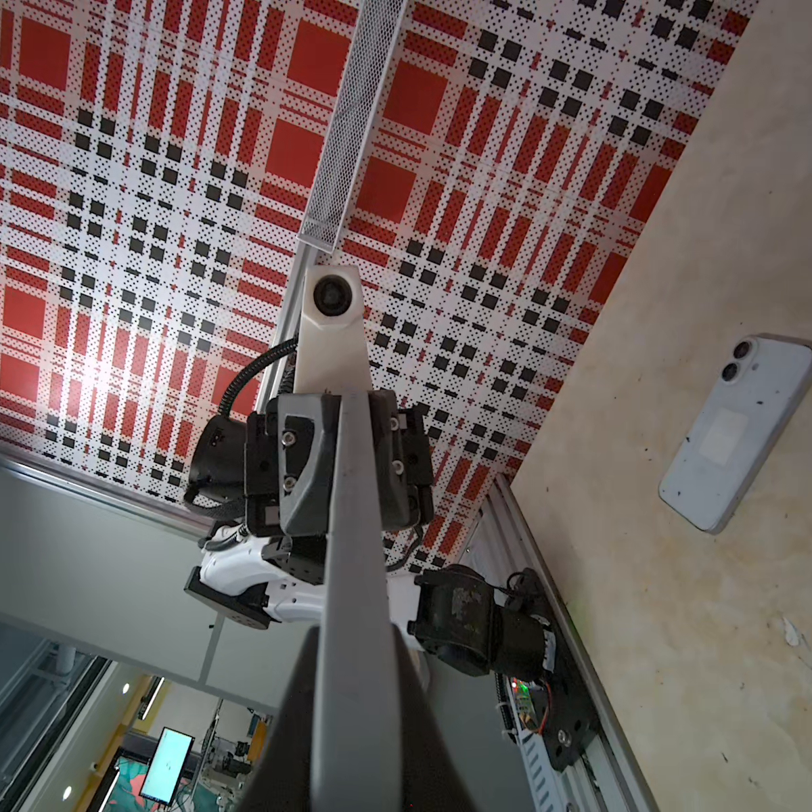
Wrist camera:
remaining TCP advance to the phone located at (772,365)?
a) 95 mm
b) 414 mm
c) 253 mm
d) 155 mm
c) 253 mm
Do you need to move left to be aligned with the phone located at (772,365)?
a) No
b) Yes
a) No
